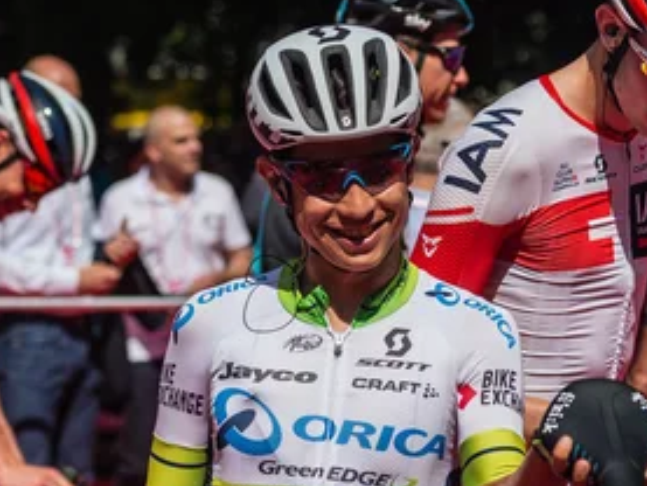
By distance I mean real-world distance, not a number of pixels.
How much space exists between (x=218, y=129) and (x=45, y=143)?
1038 cm

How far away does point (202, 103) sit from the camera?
680 inches

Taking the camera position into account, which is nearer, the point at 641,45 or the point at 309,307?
the point at 309,307

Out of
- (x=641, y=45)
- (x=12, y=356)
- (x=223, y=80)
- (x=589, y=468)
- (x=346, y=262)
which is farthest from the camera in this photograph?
(x=223, y=80)

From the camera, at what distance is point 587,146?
434cm

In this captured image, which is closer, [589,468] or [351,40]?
[589,468]

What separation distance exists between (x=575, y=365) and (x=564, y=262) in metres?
0.23

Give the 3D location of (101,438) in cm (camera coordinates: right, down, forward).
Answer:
(-134, 118, 1218)

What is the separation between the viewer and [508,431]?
3.43m

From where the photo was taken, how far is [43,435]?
844cm

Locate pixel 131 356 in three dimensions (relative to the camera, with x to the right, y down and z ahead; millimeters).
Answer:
(-907, 536, 9548)

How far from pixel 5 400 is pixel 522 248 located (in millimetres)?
4485

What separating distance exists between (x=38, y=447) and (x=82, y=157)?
2.44 m

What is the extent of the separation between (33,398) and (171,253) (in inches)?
61.0

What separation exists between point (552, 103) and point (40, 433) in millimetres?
4544

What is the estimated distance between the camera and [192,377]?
3501 millimetres

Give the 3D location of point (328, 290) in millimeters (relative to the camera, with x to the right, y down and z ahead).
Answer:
(8, 84, 3565)

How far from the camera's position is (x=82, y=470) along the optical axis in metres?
8.49

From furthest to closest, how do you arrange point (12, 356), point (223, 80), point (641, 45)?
1. point (223, 80)
2. point (12, 356)
3. point (641, 45)

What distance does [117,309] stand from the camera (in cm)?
860

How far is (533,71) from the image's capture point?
1428cm

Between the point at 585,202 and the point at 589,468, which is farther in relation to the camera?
the point at 585,202

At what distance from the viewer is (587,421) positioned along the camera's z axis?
111 inches
